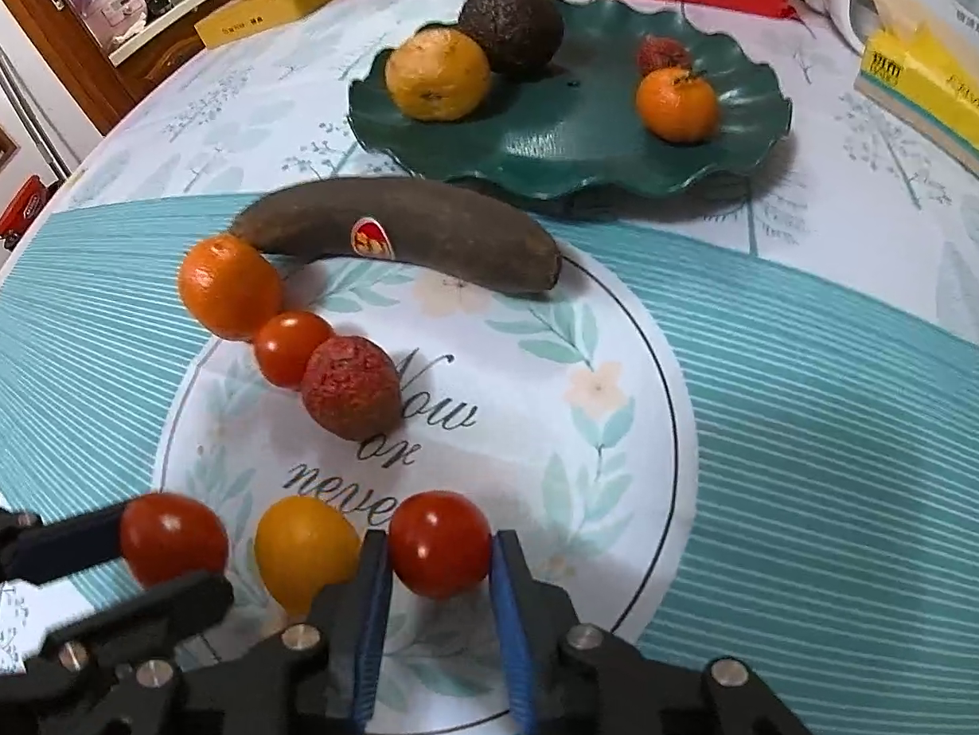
**Question:** Can you tell me if the tomato seen at (x=439, y=536) is narrow enough for a gripper that opens to 2.4 inches? (yes/no)
**Answer:** Yes

**Question:** In comparison to the tomato seen at (x=439, y=536), how is the dark green scalloped plate seen at (x=559, y=133) placed relative to the camera: farther or closer?
**Answer:** farther

**Question:** in the picture, is the dark avocado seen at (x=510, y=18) down or up relative to the dark green scalloped plate seen at (x=559, y=133)?
**Answer:** up

**Question:** Destination is the dark avocado. Moving the tomato seen at (x=439, y=536) there: closer to the camera or farther from the camera?
**Answer:** farther

**Question:** The tomato seen at (x=439, y=536) doesn't move. Which direction in the frame, up or down, does the dark green scalloped plate seen at (x=559, y=133) have to travel to reach it?
**Answer:** down

